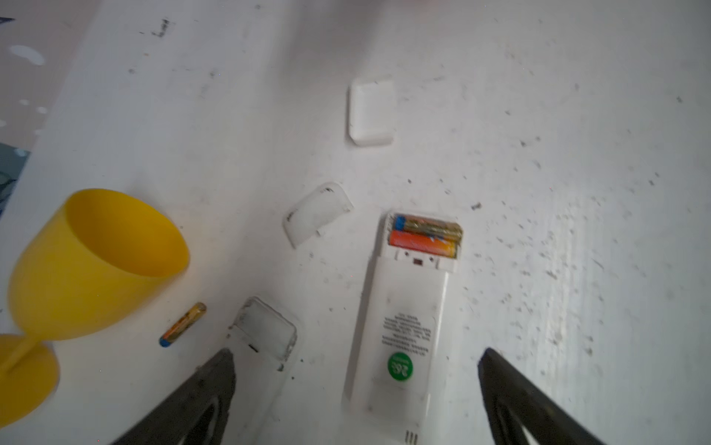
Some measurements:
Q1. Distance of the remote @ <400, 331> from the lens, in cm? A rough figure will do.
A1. 15

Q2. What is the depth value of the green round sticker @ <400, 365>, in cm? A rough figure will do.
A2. 15

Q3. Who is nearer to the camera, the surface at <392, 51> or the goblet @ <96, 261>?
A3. goblet @ <96, 261>

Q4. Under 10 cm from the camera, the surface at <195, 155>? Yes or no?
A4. No

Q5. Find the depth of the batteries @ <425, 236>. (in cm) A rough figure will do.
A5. 17

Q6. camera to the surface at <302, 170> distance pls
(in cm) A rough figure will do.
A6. 21

